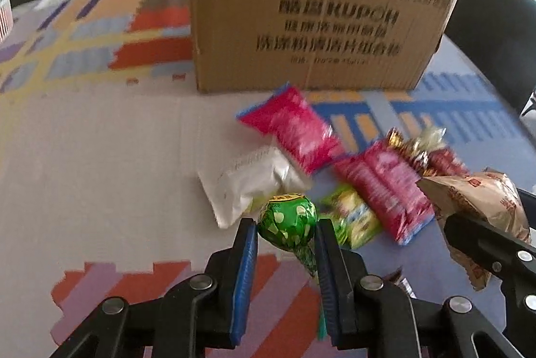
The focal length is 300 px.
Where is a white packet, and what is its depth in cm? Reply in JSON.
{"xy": [263, 174], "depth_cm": 18.0}
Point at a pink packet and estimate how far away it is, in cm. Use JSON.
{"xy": [306, 137], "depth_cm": 20.2}
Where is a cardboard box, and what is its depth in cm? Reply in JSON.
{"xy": [303, 2], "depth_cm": 20.2}
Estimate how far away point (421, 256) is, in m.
0.182
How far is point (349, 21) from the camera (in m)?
0.220
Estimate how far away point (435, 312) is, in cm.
6.2
